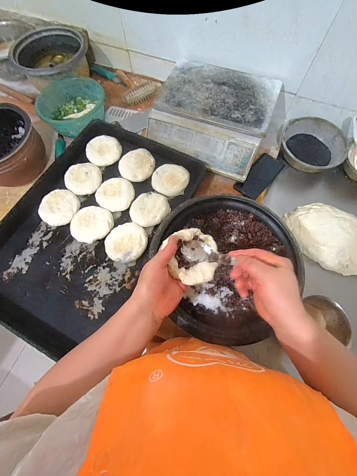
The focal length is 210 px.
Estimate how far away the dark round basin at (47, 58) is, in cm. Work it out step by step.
Edges: (9, 58), (87, 58)
Physical size ≈ 27.3 cm
Size in the image = 87 − 9 = 78 px
Depth = focal length × physical size ÷ size in the image = 210 × 27.3 ÷ 78 = 73.5 cm
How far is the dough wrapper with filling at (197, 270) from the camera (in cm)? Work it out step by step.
Edges: (190, 228), (190, 286)
Physical size ≈ 10.2 cm
Size in the image = 286 − 228 = 58 px
Depth = focal length × physical size ÷ size in the image = 210 × 10.2 ÷ 58 = 36.9 cm
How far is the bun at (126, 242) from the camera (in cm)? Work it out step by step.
Edges: (104, 242), (148, 242)
Physical size ≈ 11.5 cm
Size in the image = 148 − 104 = 44 px
Depth = focal length × physical size ÷ size in the image = 210 × 11.5 ÷ 44 = 54.9 cm
